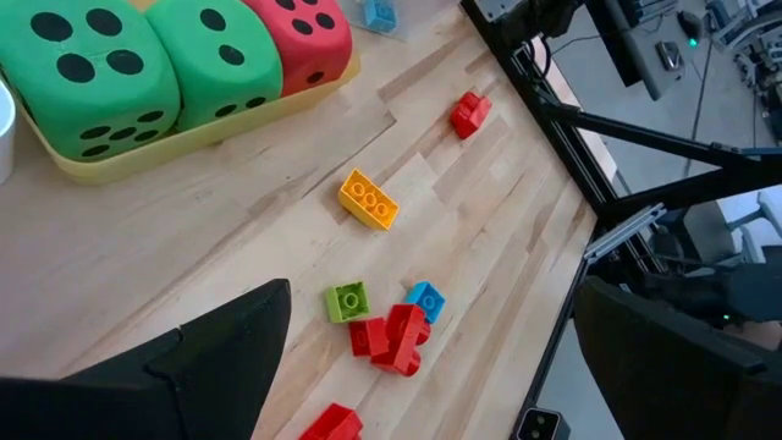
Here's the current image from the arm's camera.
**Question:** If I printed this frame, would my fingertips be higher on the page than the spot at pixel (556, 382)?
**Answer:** yes

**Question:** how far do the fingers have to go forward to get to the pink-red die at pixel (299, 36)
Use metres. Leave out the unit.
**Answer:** 0.246

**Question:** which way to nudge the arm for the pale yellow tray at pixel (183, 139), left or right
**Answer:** left

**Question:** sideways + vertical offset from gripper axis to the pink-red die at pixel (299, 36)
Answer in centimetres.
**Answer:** left by 8.5, up by 8.8

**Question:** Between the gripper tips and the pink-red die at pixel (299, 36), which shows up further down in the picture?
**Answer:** the gripper tips

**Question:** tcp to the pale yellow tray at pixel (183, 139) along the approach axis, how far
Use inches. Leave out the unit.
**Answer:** 7.9

